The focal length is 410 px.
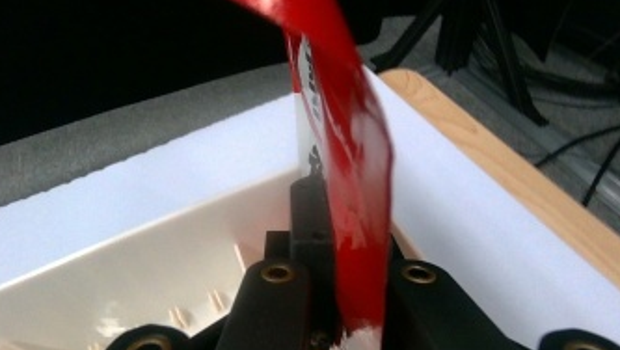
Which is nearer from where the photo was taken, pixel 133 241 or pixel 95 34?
pixel 133 241

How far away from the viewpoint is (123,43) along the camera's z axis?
108.3 centimetres

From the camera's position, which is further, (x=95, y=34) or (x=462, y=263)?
(x=95, y=34)

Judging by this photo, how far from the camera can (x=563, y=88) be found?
4.174 feet

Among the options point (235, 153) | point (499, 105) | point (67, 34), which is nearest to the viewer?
point (235, 153)

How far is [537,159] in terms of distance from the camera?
1135 mm

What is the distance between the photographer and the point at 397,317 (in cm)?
6.8

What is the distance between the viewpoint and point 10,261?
287mm

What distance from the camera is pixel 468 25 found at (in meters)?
1.297

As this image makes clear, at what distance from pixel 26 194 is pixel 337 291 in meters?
1.411

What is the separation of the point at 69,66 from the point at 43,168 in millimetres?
394

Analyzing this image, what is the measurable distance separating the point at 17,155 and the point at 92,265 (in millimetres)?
1411

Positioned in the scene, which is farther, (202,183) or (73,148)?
(73,148)

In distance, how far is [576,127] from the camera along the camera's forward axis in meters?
1.199

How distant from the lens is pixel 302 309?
0.063 metres

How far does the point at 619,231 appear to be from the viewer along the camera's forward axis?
3.196 feet

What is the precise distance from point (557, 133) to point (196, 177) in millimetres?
1174

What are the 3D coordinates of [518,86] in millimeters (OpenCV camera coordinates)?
(608, -257, 1231)

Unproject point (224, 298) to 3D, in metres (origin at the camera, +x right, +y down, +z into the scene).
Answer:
(-0.054, 0.078, 0.248)

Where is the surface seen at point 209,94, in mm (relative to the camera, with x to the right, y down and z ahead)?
(-345, -277, 1379)

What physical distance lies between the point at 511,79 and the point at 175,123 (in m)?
1.037

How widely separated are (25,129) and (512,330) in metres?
1.327

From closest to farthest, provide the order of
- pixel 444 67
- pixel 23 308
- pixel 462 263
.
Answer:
pixel 23 308 < pixel 462 263 < pixel 444 67
